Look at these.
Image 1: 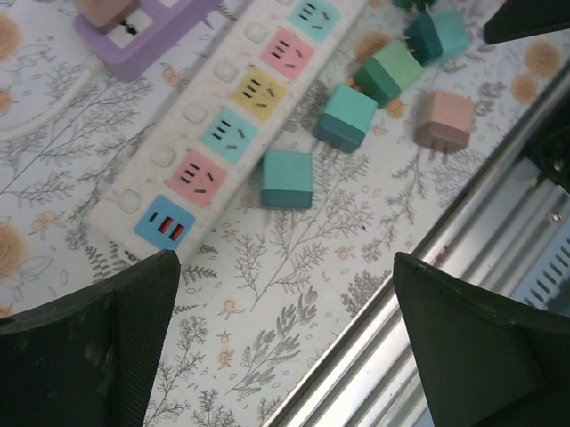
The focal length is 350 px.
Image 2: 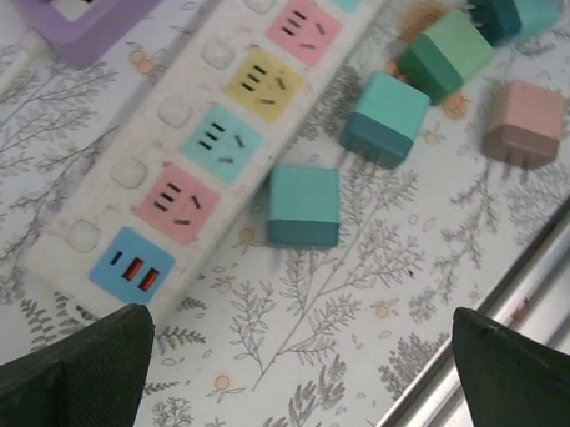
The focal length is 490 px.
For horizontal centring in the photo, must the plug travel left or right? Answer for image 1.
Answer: Left.
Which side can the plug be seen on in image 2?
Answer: Right.
